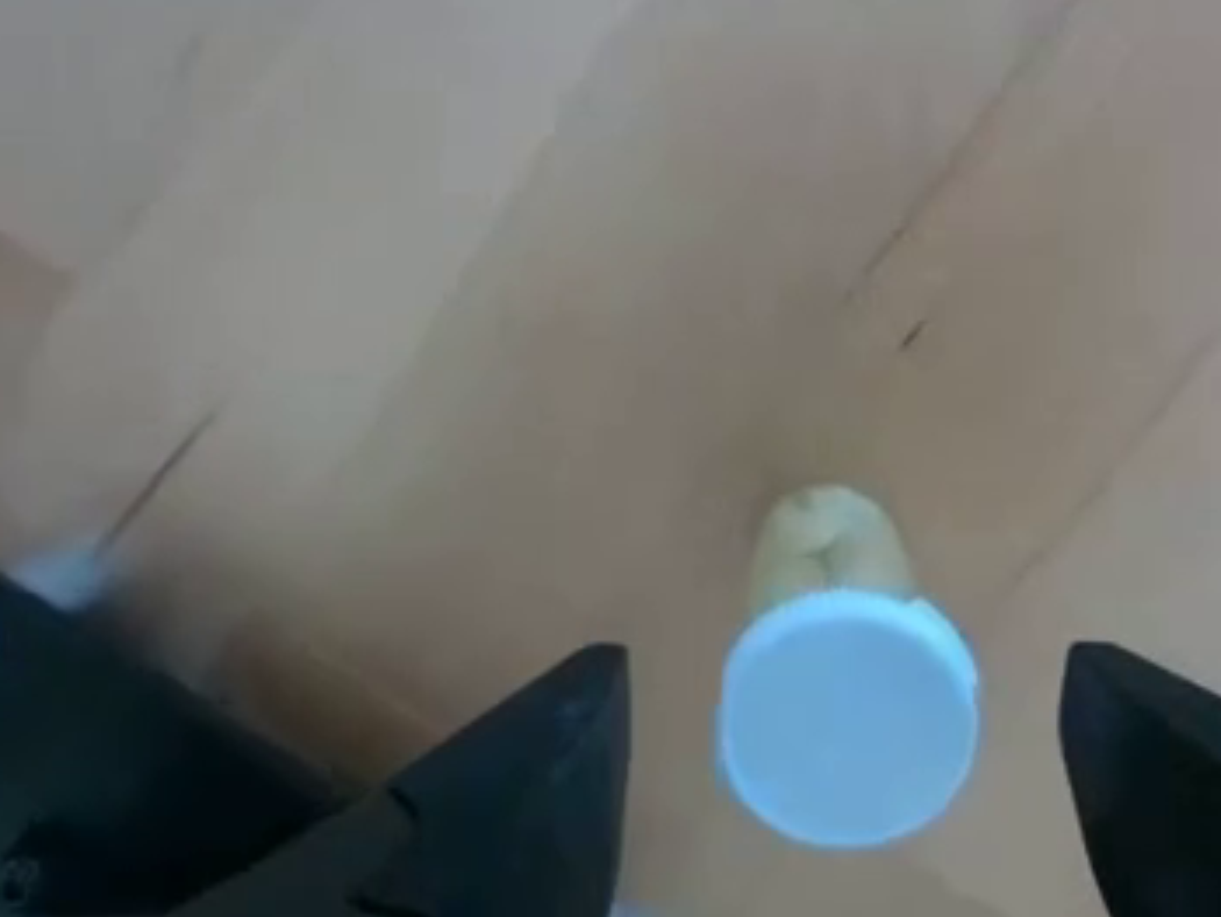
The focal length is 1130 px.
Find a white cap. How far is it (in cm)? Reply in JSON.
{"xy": [849, 674], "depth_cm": 10.6}
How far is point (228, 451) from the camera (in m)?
0.157
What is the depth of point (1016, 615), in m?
0.168
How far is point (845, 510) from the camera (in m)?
0.151
